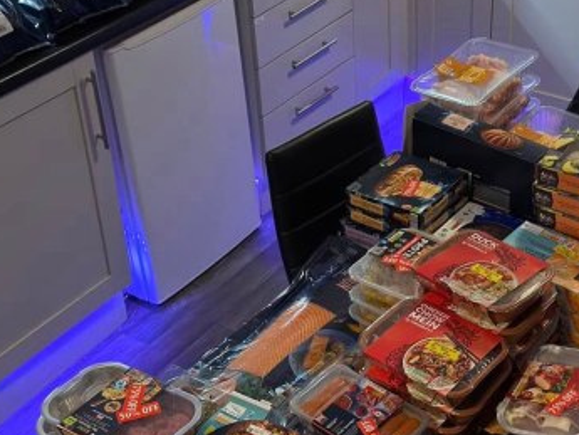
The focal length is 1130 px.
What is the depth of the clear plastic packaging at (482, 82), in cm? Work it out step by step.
Edges: (413, 89), (536, 53)
Actual size ≈ 26.1 cm
Size in the image = sqrt((536 - 413)^2 + (89 - 53)^2) = 128 px
Distance = focal length * actual size / size in the image = 1130 * 26.1 / 128 = 230.4 cm
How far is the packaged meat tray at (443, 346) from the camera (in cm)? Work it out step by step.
Edges: (367, 330), (488, 378)
Actual size ≈ 20.2 cm
Size in the image = sqrt((488 - 367)^2 + (378 - 330)^2) = 130 px
Distance = focal length * actual size / size in the image = 1130 * 20.2 / 130 = 175.6 cm
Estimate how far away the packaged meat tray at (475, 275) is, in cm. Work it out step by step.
Edges: (430, 249), (536, 301)
Actual size ≈ 18.8 cm
Size in the image = sqrt((536 - 430)^2 + (301 - 249)^2) = 118 px
Distance = focal length * actual size / size in the image = 1130 * 18.8 / 118 = 180.0 cm
